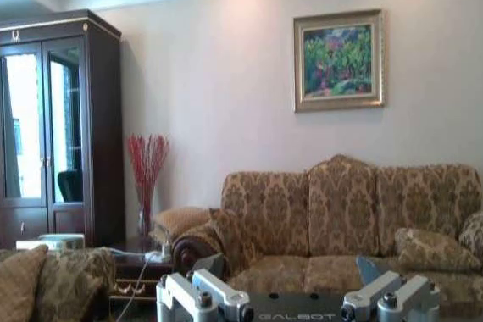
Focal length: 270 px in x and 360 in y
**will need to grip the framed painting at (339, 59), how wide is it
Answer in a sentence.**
The estimated width of the framed painting at (339, 59) is 0.78 metres.

